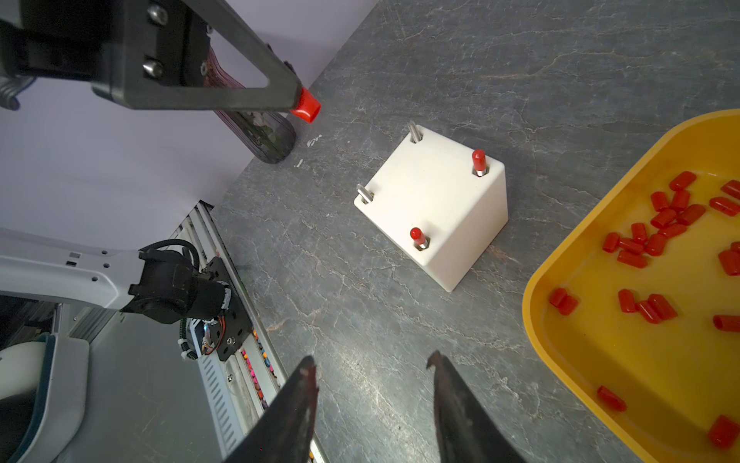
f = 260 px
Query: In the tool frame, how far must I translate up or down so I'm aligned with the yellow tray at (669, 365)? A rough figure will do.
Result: You'd move 99 millimetres down.
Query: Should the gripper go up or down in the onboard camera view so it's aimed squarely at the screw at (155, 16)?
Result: Nudge it up.
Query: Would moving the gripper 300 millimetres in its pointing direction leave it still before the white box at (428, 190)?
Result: no
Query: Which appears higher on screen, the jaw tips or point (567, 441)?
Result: In the frame, the jaw tips appear higher than point (567, 441).
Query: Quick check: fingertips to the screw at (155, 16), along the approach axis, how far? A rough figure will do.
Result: That'd be 57 millimetres.
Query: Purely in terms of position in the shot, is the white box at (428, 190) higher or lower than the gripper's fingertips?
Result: The white box at (428, 190) is higher in the shot.
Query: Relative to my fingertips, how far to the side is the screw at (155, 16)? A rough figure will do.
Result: Roughly 83 millimetres left.
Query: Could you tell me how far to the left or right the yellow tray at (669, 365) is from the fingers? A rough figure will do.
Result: 237 millimetres right, approximately.
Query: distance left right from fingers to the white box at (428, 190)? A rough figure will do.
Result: It comes to 51 millimetres right.
